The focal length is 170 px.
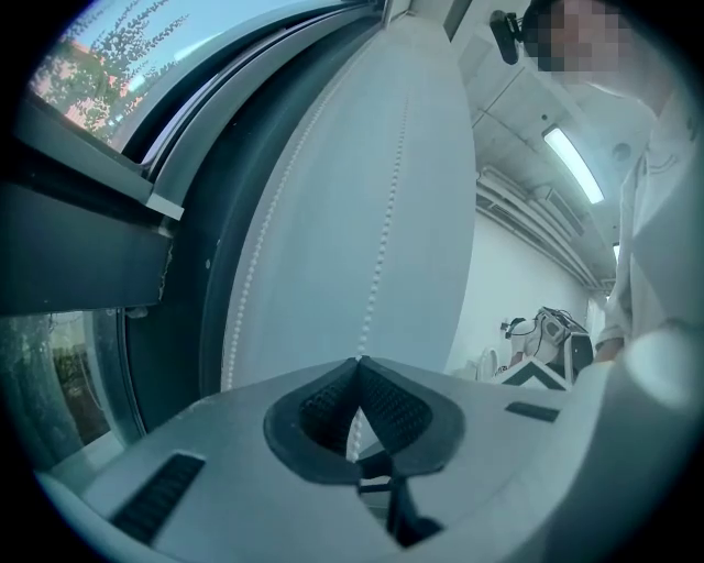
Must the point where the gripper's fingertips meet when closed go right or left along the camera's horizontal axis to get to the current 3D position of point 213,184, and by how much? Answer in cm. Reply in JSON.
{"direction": "left", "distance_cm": 12.8}

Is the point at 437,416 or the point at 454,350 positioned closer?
the point at 437,416

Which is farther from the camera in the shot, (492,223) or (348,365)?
(492,223)

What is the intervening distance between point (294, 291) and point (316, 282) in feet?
0.074

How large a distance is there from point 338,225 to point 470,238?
0.460ft

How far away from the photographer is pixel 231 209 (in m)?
0.112

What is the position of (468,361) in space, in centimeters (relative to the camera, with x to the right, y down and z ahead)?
(140.8, 100.6, 168.0)

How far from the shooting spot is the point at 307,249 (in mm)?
149

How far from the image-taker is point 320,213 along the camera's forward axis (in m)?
0.150

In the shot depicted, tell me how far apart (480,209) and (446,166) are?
234.9 cm

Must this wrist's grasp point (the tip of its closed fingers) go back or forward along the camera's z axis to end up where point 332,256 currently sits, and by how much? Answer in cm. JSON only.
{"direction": "forward", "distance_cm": 3.9}

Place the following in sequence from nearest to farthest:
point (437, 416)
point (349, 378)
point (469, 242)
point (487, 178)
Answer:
point (437, 416), point (349, 378), point (469, 242), point (487, 178)

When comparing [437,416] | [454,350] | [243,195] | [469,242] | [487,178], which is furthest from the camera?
[454,350]

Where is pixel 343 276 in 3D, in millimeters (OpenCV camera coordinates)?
(-9, -3, 149)

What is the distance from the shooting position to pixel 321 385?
71 millimetres

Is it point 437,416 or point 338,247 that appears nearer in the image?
point 437,416

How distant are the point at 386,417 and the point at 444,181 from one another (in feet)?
0.718

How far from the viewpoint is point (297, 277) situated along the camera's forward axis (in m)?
0.148

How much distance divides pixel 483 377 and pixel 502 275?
52.81 inches

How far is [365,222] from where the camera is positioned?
15.2 centimetres

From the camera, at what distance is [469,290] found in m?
1.738

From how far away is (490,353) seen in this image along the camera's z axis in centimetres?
153.6

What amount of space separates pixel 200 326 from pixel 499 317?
2.677 meters

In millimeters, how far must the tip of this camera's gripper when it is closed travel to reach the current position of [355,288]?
60

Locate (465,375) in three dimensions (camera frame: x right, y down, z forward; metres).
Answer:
(1.400, 1.197, 1.663)

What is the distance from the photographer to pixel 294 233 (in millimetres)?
149

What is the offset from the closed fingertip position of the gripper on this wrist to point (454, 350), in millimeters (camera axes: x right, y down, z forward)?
(1184, 779, 1577)
